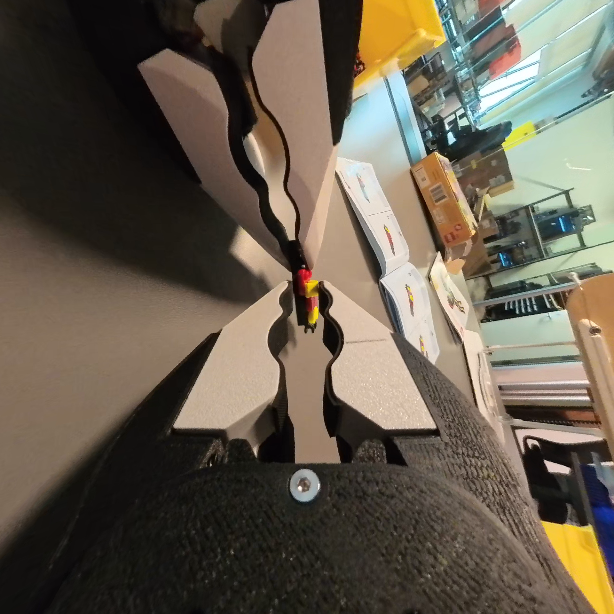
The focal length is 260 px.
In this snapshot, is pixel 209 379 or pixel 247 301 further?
pixel 247 301

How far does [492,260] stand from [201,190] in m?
4.38

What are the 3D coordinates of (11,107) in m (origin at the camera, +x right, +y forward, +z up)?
(-0.103, 0.090, 0.070)

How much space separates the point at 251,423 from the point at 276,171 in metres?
0.18

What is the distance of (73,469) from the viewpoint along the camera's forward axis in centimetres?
8.2

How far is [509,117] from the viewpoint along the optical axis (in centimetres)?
489.1

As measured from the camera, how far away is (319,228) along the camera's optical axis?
0.430 ft

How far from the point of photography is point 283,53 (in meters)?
0.09

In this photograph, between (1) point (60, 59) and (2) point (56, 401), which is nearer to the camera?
(2) point (56, 401)

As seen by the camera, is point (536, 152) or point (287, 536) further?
point (536, 152)

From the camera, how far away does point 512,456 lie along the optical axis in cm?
56.7

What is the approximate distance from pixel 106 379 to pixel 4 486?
0.03 m

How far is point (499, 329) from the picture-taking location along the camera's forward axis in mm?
4157

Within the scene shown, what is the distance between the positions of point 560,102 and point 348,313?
7.36 m

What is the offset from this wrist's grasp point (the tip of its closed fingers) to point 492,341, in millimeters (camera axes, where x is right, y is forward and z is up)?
(2902, 3880, -552)

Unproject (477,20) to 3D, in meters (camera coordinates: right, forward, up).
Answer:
(1.825, 2.750, 3.057)

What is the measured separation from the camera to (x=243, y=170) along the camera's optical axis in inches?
4.48

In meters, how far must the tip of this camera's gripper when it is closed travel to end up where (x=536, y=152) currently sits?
7.20

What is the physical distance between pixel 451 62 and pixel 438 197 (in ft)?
16.33

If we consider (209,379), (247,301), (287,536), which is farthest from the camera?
(247,301)

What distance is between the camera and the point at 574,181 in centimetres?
480.9

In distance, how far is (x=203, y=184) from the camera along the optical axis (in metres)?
0.11

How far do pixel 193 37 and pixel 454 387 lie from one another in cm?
14.7

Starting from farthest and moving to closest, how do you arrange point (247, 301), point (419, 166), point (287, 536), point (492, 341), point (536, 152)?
point (536, 152)
point (492, 341)
point (419, 166)
point (247, 301)
point (287, 536)

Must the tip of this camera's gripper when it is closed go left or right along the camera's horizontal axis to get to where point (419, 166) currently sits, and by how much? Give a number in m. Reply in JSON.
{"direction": "right", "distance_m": 0.197}

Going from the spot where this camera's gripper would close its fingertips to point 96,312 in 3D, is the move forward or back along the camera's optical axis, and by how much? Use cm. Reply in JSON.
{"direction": "back", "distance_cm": 5.8}

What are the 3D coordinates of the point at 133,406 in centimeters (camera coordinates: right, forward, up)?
(-6.5, 9.7, -3.7)
